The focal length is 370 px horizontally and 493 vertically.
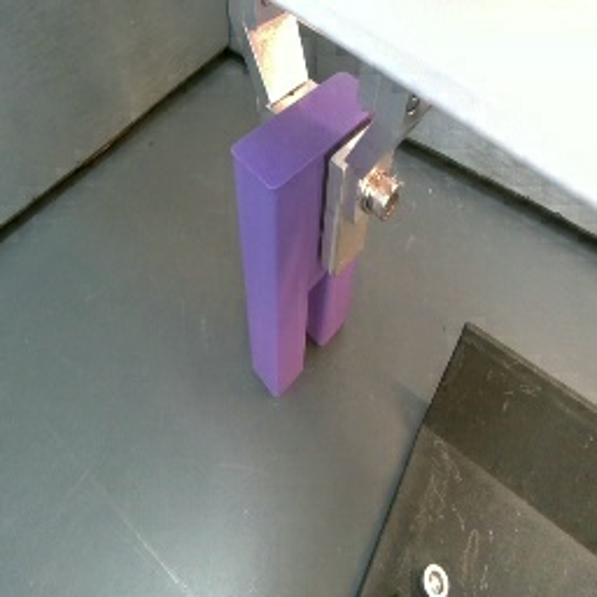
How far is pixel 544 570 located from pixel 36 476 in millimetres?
217

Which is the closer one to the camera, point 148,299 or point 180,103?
point 148,299

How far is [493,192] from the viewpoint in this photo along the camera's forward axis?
0.253 meters

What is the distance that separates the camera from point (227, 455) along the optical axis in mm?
169

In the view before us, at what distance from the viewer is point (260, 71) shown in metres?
0.131

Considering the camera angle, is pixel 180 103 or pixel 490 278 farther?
pixel 180 103

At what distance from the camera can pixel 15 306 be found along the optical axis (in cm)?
20.4

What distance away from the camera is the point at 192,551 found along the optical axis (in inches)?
5.93

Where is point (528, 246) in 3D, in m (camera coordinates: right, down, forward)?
(0.152, -0.027, 0.233)

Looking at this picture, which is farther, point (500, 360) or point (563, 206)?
point (563, 206)

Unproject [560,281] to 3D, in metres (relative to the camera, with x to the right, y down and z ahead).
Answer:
(0.164, -0.009, 0.220)

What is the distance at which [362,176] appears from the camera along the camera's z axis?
124 mm

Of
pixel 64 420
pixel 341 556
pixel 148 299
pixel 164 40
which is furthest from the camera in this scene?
pixel 164 40

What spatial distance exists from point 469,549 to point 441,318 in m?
0.091

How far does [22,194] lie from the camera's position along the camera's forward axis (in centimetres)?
22.8

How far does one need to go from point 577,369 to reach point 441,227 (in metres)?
0.095

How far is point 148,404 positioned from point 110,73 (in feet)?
0.627

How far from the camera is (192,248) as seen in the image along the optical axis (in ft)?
0.743

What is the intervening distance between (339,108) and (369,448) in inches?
4.47

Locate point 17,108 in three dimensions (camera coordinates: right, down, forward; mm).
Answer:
(-172, -91, 226)

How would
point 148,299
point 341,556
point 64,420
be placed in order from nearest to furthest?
point 341,556, point 64,420, point 148,299

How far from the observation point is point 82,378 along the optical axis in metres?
0.185

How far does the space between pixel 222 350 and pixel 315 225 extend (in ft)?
0.266
